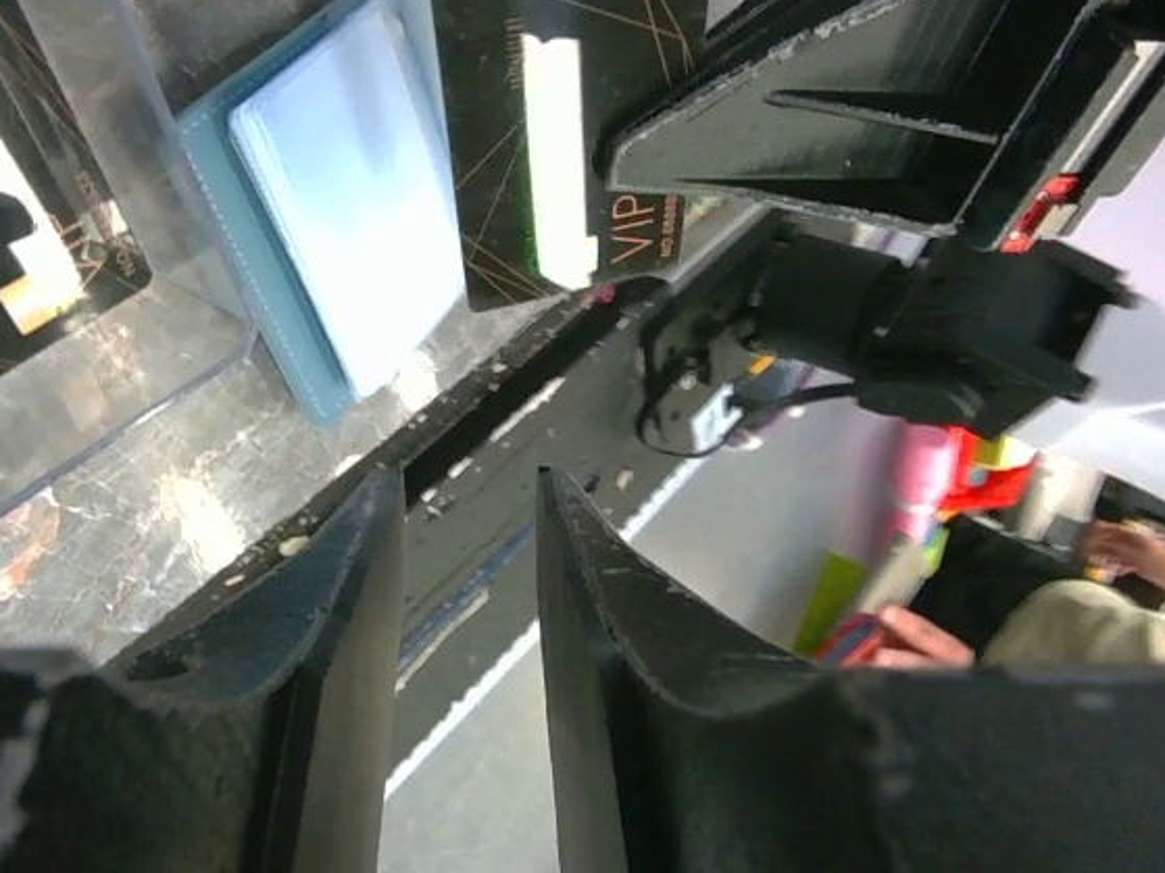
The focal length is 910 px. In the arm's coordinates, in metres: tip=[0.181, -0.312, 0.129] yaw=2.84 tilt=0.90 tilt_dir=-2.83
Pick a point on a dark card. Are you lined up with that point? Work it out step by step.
Dark card: pixel (567, 17)
Spot straight below the gripper: (125, 313)
Offset right in the image ≈ 0.049 m
Offset up in the image ≈ 0.071 m
Image right, in the arm's axes = (cos(yaw), sin(yaw)) = (cos(2.84), sin(2.84)) = (-0.955, 0.297)
Image up, in the arm's axes = (-sin(yaw), cos(yaw)) = (-0.297, -0.955)
Move = offset right × image right + offset up × image up = 0.049 × (-0.955, 0.297) + 0.071 × (-0.297, -0.955) = (-0.068, -0.053) m
Goal = tip + move = (0.181, -0.312) + (-0.068, -0.053) = (0.113, -0.365) m
Distance to move = √((-0.068)² + (-0.053)²) = 0.086 m
Lined up (within 0.02 m)? 0.086 ≥ 0.02, so no
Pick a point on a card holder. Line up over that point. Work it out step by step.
Card holder: pixel (315, 144)
Spot straight below the gripper: (125, 313)
Offset right in the image ≈ 0.046 m
Offset up in the image ≈ 0.040 m
Image right, in the arm's axes = (cos(yaw), sin(yaw)) = (cos(2.84), sin(2.84)) = (-0.955, 0.297)
Image up, in the arm's axes = (-sin(yaw), cos(yaw)) = (-0.297, -0.955)
Move = offset right × image right + offset up × image up = 0.046 × (-0.955, 0.297) + 0.040 × (-0.297, -0.955) = (-0.056, -0.025) m
Goal = tip + move = (0.181, -0.312) + (-0.056, -0.025) = (0.125, -0.337) m
Distance to move = √((-0.056)² + (-0.025)²) = 0.061 m
Lined up to begin with (within 0.02 m)? 0.061 ≥ 0.02, so no
